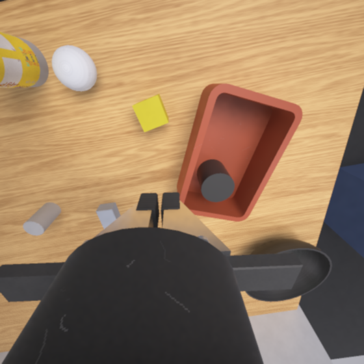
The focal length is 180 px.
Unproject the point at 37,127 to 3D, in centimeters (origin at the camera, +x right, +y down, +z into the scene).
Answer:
(-18.5, -7.1, 22.6)

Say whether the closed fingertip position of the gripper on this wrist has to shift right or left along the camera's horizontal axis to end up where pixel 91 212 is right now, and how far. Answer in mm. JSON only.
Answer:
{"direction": "left", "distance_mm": 139}

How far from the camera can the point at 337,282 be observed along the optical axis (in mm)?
1880

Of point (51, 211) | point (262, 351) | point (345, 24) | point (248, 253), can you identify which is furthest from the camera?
point (262, 351)

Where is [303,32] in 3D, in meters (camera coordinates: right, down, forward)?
(0.134, -0.164, 0.193)

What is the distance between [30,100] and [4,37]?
0.072 meters

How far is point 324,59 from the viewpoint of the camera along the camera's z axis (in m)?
0.207

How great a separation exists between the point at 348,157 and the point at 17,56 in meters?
1.596

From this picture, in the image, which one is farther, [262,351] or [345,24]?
[262,351]

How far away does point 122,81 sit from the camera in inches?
8.14

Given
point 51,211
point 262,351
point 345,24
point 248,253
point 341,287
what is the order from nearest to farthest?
1. point 345,24
2. point 51,211
3. point 248,253
4. point 262,351
5. point 341,287

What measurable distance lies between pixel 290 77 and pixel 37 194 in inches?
15.39

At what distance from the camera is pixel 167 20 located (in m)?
0.182

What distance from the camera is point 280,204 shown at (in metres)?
0.309

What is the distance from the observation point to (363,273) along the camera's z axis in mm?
1816

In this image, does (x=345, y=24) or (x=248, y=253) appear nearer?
(x=345, y=24)

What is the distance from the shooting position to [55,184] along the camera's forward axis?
0.877ft

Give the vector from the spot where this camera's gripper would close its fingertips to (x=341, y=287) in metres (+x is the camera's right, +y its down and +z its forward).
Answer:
(1.776, 1.149, 1.829)

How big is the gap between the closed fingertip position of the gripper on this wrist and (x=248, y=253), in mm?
334

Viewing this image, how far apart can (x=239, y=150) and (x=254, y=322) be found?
1.676 ft

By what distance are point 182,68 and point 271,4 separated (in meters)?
0.105

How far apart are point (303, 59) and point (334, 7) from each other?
0.159 feet

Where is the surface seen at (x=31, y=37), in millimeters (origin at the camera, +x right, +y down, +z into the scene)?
(-157, -150, 184)

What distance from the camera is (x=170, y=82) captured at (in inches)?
8.25

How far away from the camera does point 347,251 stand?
1.632 m

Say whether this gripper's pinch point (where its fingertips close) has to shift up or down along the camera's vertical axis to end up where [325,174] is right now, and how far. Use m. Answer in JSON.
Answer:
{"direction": "up", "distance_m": 0.025}

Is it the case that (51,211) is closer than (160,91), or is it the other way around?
(160,91)
